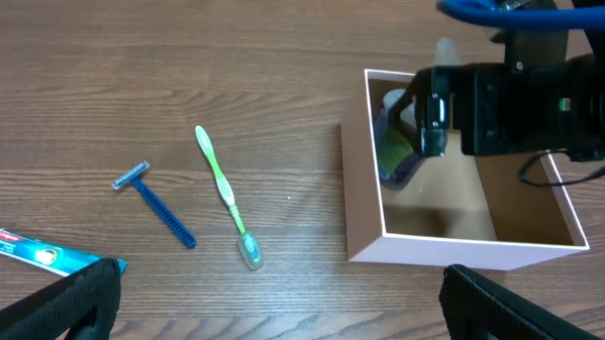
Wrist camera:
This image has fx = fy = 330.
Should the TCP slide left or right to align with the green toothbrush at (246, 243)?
left
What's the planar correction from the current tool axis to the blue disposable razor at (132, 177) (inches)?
left 6.6 and down 4.2
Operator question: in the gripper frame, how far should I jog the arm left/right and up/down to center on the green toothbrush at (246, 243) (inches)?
left 1.5 and down 6.1
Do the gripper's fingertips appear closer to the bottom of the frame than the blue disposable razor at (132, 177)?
yes
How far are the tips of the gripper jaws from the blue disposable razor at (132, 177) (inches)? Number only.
12.6
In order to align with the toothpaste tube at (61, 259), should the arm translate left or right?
left
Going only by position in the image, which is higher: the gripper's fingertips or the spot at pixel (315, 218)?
the spot at pixel (315, 218)
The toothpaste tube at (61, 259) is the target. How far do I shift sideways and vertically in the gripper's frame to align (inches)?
left 8.3 and down 5.9
